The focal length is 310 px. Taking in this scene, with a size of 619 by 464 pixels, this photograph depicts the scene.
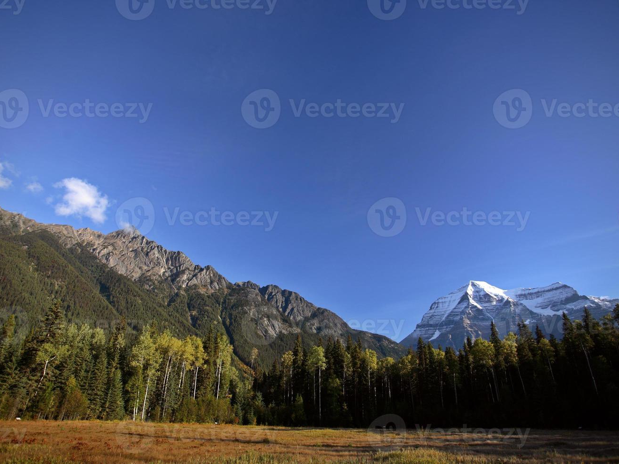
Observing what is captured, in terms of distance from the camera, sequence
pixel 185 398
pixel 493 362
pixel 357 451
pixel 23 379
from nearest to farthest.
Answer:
1. pixel 357 451
2. pixel 23 379
3. pixel 185 398
4. pixel 493 362

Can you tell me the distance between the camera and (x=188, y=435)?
33.4 metres

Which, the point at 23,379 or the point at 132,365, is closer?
the point at 23,379

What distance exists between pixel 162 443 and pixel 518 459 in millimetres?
25738

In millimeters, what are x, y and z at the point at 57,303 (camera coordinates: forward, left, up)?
(45102, 38288, -11027)

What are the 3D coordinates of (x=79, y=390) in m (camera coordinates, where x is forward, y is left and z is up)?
(49.10, 38.02, -26.33)

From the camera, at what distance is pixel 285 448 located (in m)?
26.4

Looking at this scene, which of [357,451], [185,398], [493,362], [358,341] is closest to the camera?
[357,451]

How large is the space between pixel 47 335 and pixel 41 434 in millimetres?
24028

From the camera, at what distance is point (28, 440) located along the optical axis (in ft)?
69.1

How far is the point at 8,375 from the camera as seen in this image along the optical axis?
43243 mm

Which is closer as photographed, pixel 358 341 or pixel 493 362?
pixel 493 362

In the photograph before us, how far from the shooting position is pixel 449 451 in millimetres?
23960

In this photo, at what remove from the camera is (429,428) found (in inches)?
2016

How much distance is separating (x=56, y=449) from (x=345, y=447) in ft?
71.8

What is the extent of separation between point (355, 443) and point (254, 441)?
33.4ft

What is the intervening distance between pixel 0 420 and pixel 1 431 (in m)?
17.1

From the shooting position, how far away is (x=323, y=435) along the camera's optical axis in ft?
130

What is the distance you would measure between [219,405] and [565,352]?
218ft

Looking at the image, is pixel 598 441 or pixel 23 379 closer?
pixel 598 441

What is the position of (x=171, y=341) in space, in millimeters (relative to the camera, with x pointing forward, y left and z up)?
(63481, 29181, -23308)

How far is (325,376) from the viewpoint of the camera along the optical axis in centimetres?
7120

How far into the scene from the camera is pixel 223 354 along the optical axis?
240 ft
